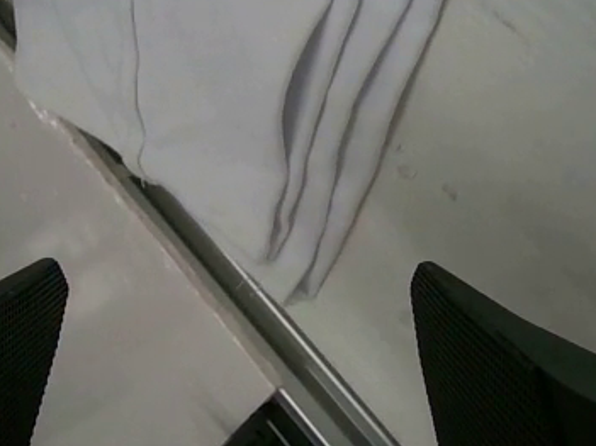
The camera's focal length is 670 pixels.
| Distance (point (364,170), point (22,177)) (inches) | 11 |
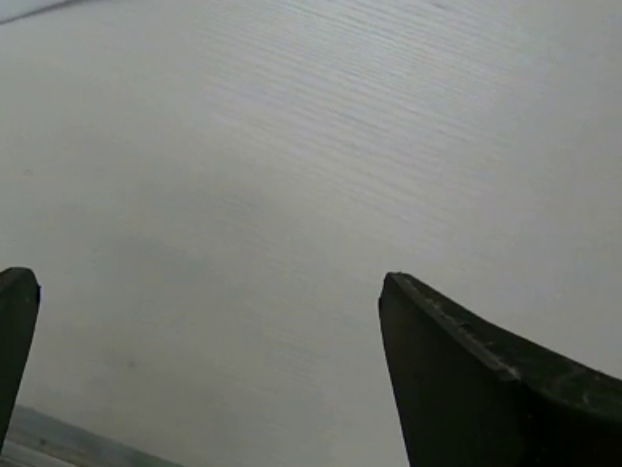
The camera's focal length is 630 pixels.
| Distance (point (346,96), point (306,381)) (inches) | 6 |
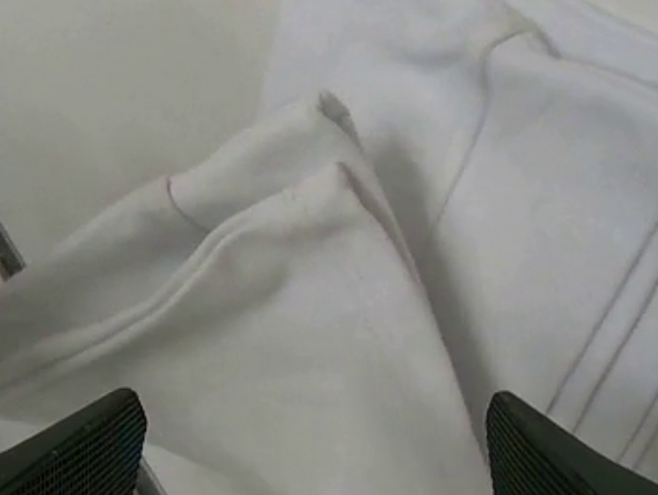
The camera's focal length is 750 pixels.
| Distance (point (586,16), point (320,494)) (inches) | 7 |
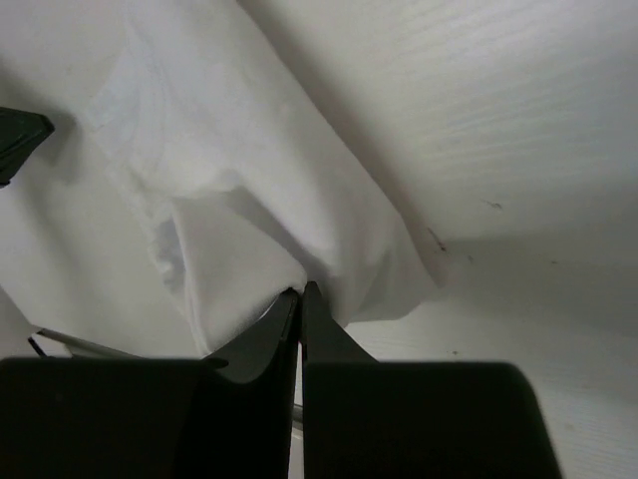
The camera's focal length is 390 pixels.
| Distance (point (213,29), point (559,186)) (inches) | 6 |
